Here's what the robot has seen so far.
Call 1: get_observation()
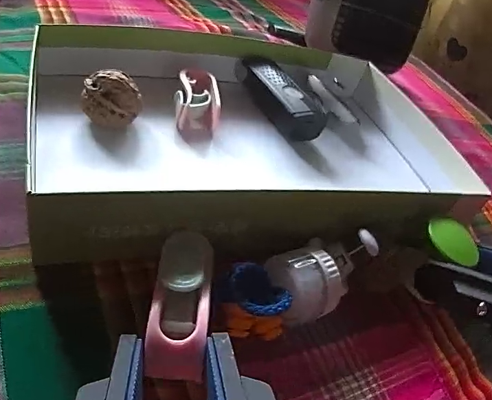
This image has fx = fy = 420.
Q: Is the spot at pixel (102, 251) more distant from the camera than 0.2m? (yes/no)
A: no
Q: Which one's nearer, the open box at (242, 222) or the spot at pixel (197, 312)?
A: spot at pixel (197, 312)
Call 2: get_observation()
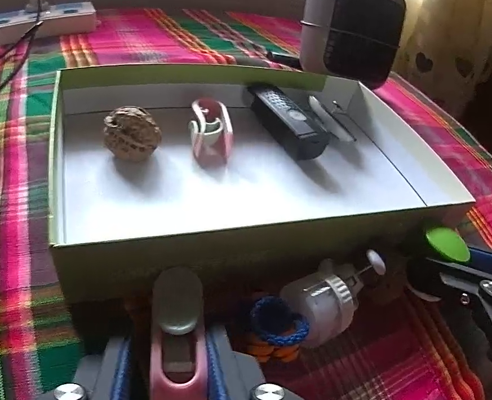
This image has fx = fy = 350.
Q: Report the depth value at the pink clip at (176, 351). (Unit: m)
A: 0.099
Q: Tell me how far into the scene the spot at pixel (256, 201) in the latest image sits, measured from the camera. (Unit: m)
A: 0.187
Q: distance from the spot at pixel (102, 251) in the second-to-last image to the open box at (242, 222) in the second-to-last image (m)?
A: 0.053
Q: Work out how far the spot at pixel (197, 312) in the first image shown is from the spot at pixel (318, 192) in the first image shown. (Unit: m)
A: 0.069
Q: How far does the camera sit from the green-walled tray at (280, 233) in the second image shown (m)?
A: 0.131
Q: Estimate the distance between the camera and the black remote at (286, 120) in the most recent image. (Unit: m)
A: 0.218
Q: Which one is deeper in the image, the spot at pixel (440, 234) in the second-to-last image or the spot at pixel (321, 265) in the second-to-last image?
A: spot at pixel (440, 234) in the second-to-last image
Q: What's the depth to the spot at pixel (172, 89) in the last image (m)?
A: 0.227
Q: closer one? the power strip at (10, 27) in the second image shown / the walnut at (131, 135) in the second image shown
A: walnut
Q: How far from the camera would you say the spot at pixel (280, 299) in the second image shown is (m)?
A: 0.123
